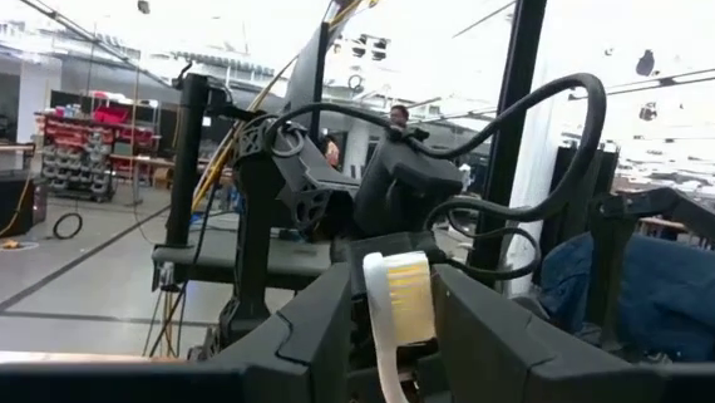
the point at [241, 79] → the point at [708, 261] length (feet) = 16.1
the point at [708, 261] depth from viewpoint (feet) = 4.1
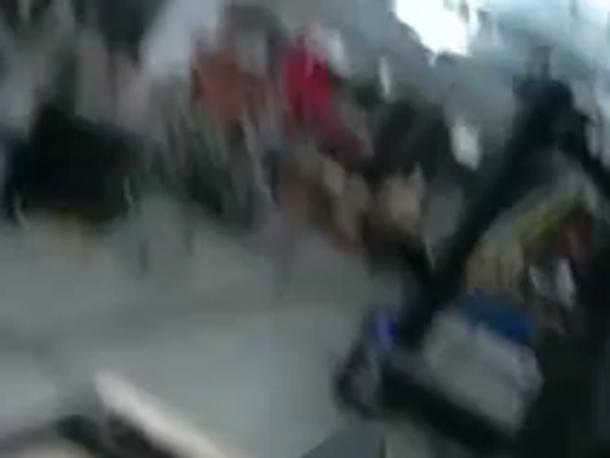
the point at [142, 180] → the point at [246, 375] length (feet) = 4.6
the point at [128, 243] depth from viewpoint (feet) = 11.3
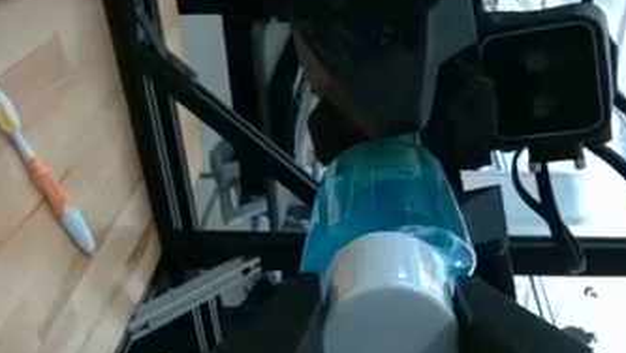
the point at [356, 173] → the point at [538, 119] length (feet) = 0.4
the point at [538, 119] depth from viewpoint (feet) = 0.8
